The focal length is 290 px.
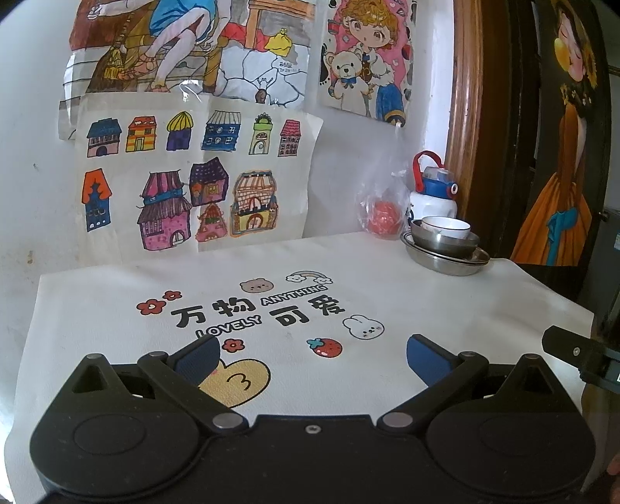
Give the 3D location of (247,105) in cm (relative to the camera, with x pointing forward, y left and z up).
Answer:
(37.1, 9.6, 23.8)

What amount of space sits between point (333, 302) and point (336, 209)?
272 millimetres

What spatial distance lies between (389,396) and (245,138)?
1.255 feet

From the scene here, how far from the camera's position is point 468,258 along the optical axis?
0.439 m

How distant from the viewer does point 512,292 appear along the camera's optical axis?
0.387 meters

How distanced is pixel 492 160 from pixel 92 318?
84.2 cm

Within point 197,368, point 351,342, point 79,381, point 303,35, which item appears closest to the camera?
point 79,381

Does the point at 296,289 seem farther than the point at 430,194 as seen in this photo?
No

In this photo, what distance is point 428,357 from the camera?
111 millimetres

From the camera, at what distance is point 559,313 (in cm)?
33.1

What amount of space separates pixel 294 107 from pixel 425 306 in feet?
1.171

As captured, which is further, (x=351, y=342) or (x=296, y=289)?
(x=296, y=289)

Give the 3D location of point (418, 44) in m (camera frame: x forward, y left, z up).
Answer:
(0.503, -0.252, 0.530)

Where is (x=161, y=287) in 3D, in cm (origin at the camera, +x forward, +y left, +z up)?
(30.4, 17.6, -2.3)

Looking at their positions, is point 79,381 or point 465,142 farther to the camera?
point 465,142

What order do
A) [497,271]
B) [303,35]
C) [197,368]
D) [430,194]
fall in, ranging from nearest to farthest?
1. [197,368]
2. [303,35]
3. [497,271]
4. [430,194]

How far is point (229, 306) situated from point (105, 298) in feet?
0.487

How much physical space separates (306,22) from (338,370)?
508 mm

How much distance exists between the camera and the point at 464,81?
1.642 feet

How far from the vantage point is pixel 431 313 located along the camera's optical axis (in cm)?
31.8

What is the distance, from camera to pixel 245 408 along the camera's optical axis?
0.177 metres

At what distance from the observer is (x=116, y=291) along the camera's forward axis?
28.0 cm

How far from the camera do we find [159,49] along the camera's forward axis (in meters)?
0.259
